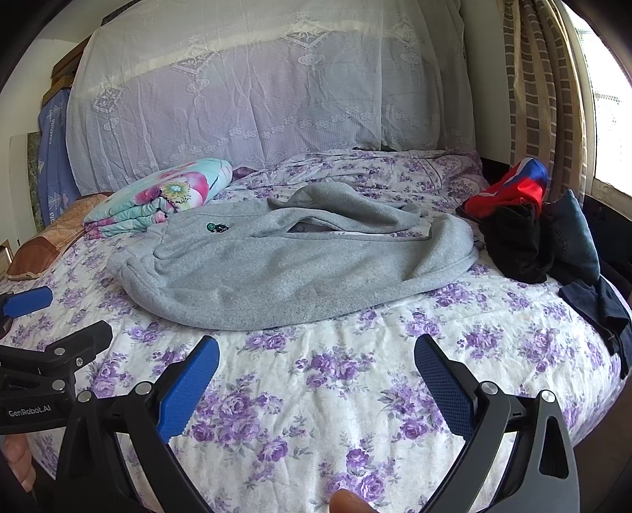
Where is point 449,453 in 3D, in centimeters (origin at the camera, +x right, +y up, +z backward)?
(9.9, -13.8, -12.2)

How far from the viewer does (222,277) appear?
32.5 cm

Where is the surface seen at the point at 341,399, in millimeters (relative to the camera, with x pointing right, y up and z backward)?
(19, -103, -172)

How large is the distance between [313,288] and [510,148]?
0.990m

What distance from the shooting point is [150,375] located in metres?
0.187

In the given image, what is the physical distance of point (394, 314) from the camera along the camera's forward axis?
26.1 cm

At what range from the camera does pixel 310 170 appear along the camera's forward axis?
79.2 centimetres

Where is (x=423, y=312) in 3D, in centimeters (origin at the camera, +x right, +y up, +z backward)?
(12.5, -5.1, -26.5)

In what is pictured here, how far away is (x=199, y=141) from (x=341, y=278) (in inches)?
34.28

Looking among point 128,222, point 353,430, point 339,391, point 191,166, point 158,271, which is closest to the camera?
point 353,430

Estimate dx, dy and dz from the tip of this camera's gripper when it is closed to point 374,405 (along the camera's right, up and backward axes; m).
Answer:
(0.044, -0.071, -0.037)

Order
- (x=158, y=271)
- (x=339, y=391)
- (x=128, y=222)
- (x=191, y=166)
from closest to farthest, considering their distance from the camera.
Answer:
(x=339, y=391)
(x=158, y=271)
(x=128, y=222)
(x=191, y=166)

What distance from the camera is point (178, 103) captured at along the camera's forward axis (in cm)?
68.6

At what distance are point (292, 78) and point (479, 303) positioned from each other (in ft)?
3.031

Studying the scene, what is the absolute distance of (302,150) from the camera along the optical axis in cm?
83.7

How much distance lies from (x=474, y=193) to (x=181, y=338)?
910 mm

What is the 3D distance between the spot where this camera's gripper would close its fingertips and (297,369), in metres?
0.092

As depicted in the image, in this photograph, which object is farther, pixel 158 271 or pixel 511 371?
pixel 158 271

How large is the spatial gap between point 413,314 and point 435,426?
139 millimetres

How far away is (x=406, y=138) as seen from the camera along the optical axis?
31.58 inches

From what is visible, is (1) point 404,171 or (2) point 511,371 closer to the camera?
(2) point 511,371

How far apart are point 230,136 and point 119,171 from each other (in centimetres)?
58.1

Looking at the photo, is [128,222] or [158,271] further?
[128,222]

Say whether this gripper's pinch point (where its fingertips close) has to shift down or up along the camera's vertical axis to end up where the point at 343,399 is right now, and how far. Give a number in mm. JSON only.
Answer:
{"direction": "down", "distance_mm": 66}

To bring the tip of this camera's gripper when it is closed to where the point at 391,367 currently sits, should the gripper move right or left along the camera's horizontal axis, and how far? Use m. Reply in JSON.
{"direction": "right", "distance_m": 0.065}

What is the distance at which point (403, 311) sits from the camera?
26.4cm

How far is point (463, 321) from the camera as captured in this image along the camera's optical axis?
0.798 feet
